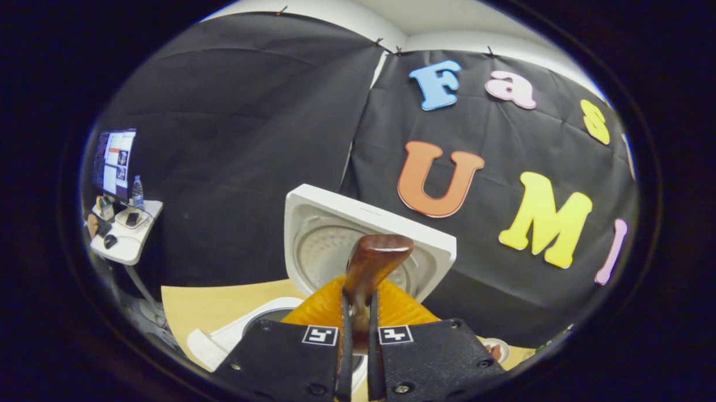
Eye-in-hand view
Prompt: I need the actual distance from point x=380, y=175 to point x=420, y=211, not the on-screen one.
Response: 22.7 cm

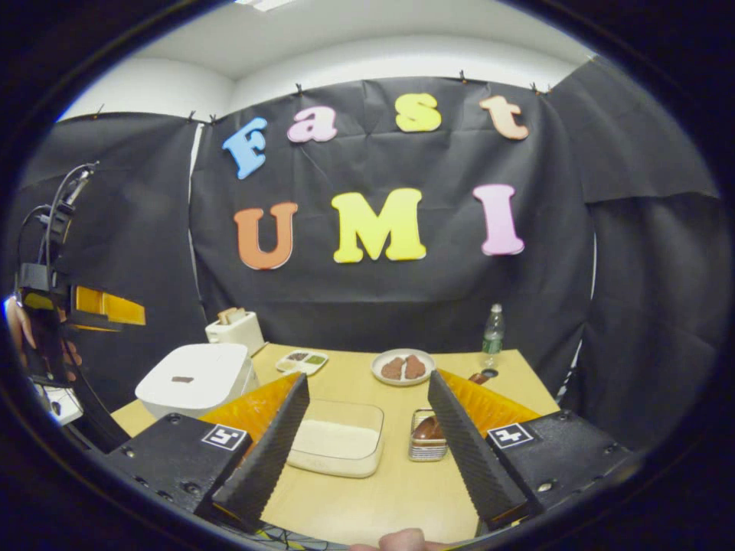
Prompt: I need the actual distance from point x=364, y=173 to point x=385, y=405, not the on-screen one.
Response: 90.9 cm

